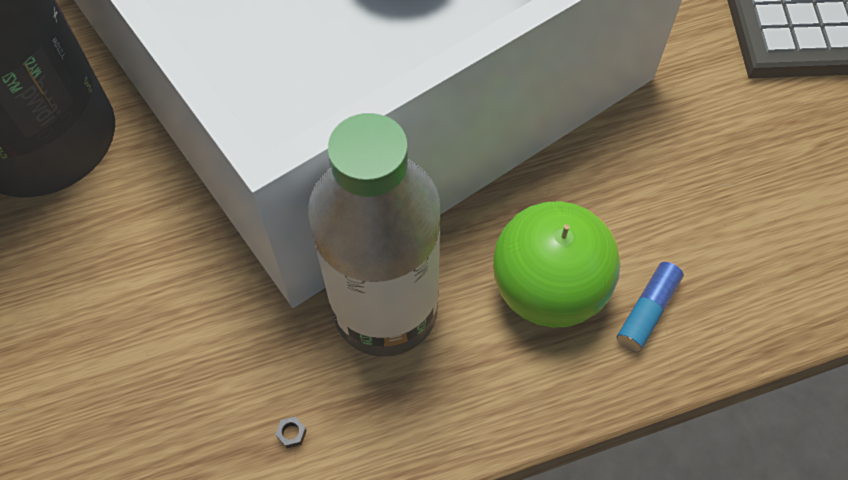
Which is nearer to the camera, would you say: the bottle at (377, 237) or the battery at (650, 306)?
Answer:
the bottle
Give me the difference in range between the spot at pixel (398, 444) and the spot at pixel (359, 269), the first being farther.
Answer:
69 mm
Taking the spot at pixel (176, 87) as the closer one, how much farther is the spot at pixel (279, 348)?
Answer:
70 mm
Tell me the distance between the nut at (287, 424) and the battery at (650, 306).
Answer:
193 mm
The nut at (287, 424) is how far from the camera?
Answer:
432 mm
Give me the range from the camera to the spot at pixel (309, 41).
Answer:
547 mm
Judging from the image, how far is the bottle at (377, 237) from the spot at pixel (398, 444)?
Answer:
130 mm
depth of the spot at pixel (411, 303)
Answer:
403 mm
